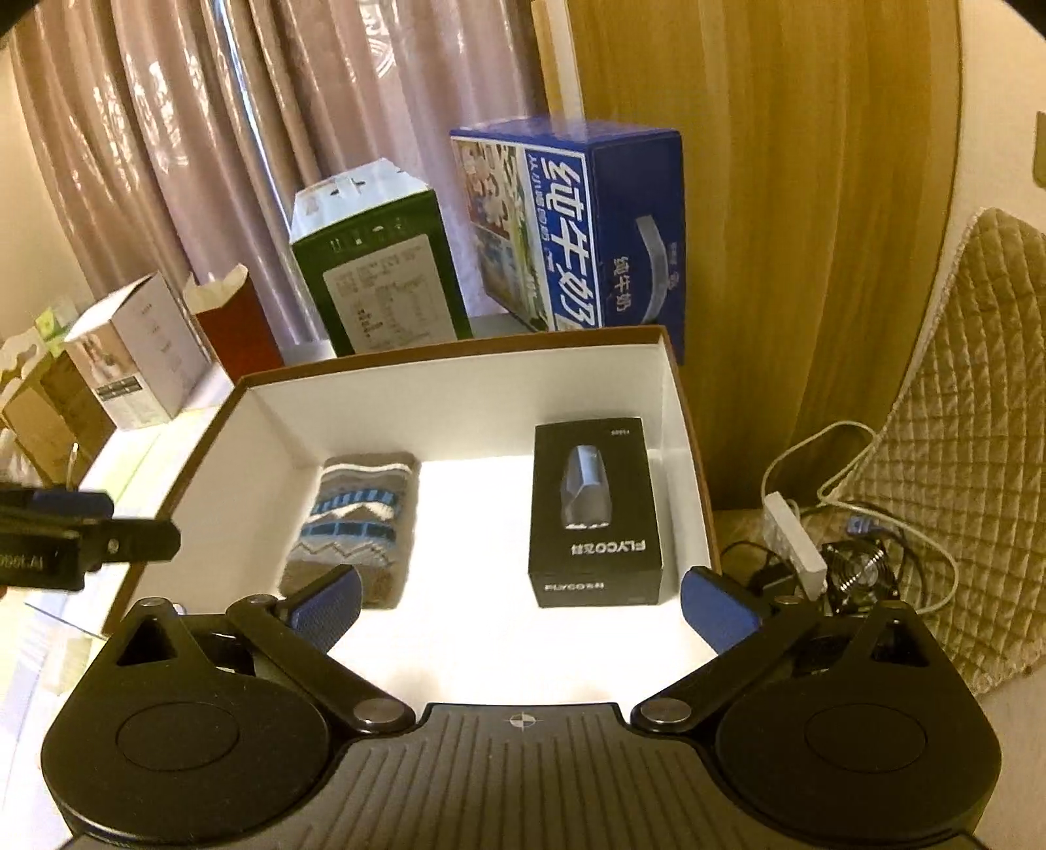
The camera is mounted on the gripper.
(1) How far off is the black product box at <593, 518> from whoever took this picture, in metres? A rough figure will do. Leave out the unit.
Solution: 0.30
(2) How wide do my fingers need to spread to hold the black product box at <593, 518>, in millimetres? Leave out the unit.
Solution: 78
